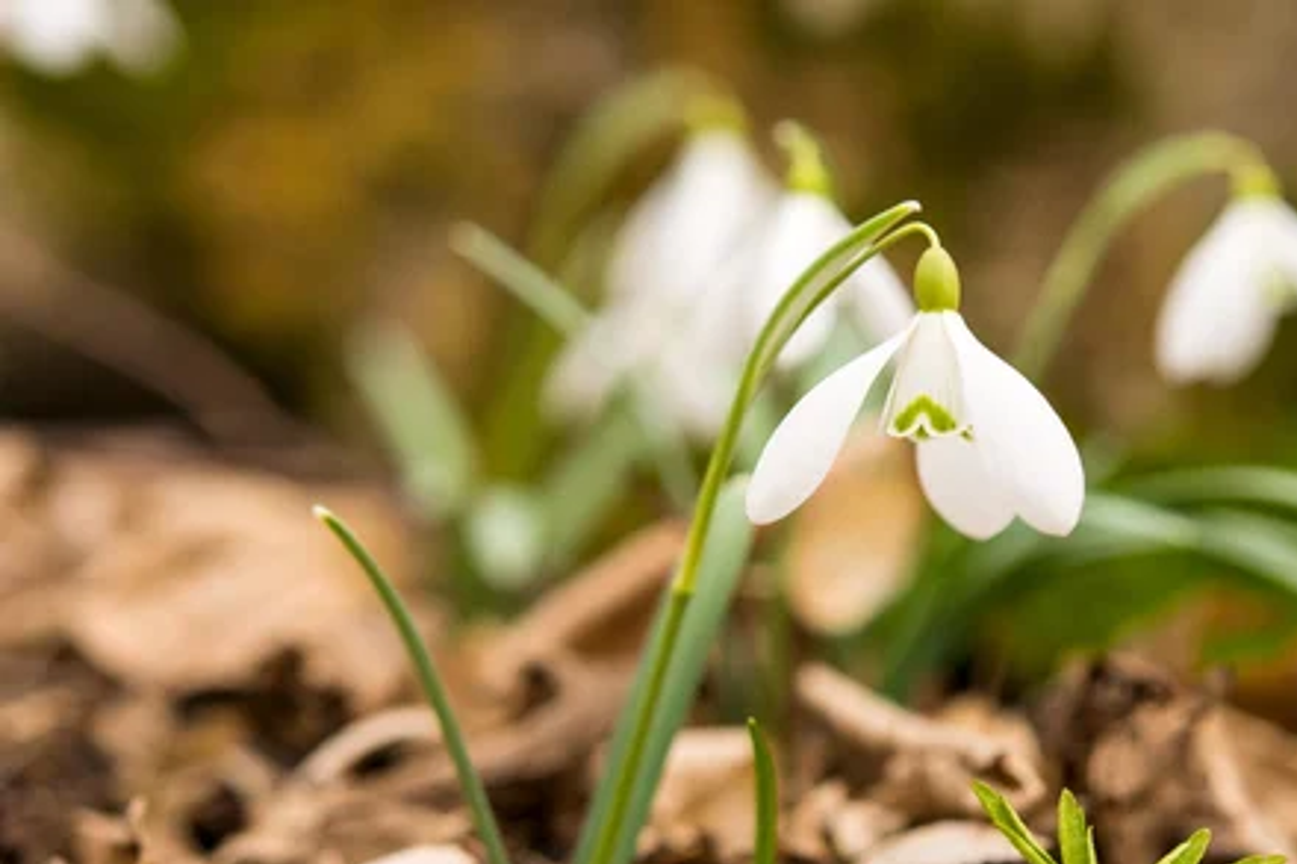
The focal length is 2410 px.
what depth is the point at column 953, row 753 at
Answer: About 246 mm
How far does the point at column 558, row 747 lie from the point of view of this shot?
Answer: About 261 mm
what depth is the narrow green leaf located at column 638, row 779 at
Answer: About 216 mm
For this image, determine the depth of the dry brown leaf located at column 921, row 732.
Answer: About 253 mm
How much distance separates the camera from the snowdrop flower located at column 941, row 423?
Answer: About 198 mm
